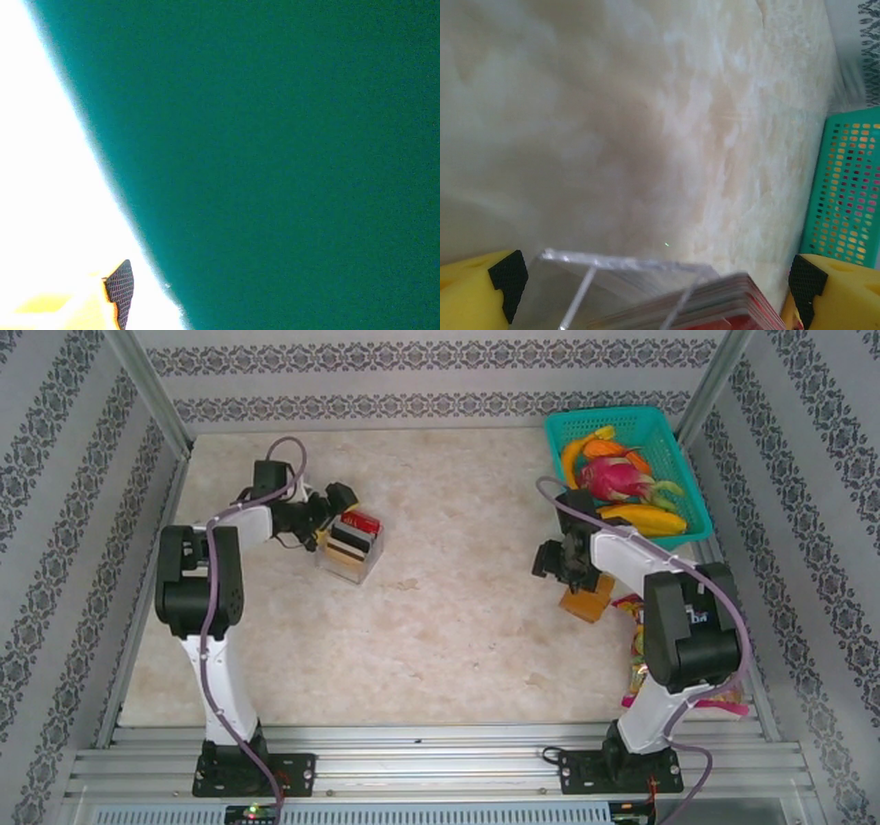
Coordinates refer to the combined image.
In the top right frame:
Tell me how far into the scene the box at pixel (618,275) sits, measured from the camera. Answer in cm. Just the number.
14.2
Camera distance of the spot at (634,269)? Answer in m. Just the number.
0.150
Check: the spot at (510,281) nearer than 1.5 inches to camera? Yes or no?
No
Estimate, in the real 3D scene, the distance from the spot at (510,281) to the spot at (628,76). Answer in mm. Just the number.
94
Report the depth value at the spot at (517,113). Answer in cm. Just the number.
9.1
